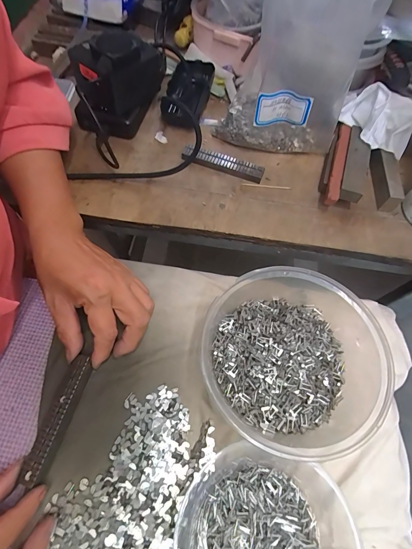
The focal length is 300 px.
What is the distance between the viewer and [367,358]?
242 mm

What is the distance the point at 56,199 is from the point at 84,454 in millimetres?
223

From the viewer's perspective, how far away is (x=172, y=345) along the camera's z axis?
28.4cm

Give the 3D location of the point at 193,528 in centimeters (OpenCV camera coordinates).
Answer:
(-0.9, 18.4, 21.4)

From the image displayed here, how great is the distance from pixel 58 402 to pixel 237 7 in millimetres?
509

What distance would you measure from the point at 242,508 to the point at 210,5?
0.559 metres

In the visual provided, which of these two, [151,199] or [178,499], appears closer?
[178,499]

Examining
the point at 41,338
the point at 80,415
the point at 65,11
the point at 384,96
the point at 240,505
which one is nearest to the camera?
the point at 240,505

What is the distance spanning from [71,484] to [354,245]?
1.115ft

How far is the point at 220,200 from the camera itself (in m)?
0.332

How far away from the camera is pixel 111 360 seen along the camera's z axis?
0.897 ft

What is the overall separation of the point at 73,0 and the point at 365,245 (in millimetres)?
498

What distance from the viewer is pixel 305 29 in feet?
0.992

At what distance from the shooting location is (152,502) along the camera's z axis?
0.227 m

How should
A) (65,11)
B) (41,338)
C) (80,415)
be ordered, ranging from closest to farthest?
(80,415), (41,338), (65,11)

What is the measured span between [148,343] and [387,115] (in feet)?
1.170

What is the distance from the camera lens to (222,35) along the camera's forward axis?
1.201 ft

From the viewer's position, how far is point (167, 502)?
22.8cm

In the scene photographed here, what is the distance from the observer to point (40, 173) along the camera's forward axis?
0.887ft

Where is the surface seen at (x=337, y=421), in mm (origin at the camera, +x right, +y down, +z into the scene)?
(105, 118, 237)

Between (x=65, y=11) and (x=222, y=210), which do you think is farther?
(x=65, y=11)

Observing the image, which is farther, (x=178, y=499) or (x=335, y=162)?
(x=335, y=162)

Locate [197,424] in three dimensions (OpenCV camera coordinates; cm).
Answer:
(-0.8, 13.2, 26.0)
